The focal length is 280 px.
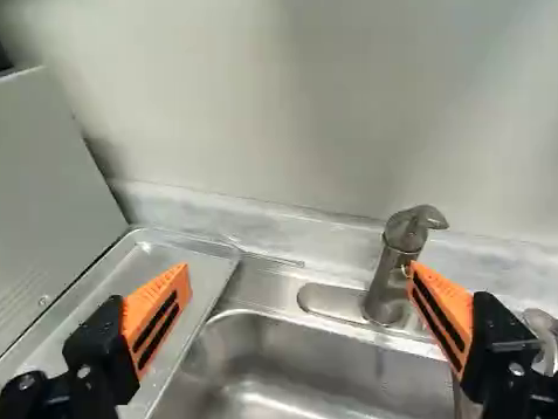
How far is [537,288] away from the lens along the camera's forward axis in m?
0.399

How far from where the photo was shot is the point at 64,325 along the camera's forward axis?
17.28 inches

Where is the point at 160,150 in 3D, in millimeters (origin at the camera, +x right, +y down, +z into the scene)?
(-204, -102, 495)

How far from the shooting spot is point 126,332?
0.405 feet

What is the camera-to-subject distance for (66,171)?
42.5 centimetres

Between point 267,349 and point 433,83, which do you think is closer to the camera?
point 433,83

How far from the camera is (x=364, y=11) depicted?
285 mm

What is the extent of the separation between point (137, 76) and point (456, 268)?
0.569 meters

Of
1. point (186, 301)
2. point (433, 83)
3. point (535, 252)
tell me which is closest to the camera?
point (186, 301)

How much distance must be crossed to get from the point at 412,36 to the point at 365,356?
42.2 cm

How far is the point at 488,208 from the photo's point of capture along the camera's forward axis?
0.380 meters

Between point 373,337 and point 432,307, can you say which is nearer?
point 432,307

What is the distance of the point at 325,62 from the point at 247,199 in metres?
0.264

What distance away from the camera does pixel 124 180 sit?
56.7 cm

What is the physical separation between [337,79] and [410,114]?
10.0 cm

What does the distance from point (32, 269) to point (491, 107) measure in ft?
2.062

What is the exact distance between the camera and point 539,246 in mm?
385

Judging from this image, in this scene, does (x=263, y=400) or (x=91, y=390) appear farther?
(x=263, y=400)

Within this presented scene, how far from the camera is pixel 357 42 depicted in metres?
0.305

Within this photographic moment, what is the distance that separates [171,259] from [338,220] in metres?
0.316

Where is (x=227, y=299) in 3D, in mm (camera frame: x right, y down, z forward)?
(-83, 146, 461)

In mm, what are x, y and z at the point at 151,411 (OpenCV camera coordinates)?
(-144, 230, 325)

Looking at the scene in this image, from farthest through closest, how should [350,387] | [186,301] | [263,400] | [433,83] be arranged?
1. [263,400]
2. [350,387]
3. [433,83]
4. [186,301]
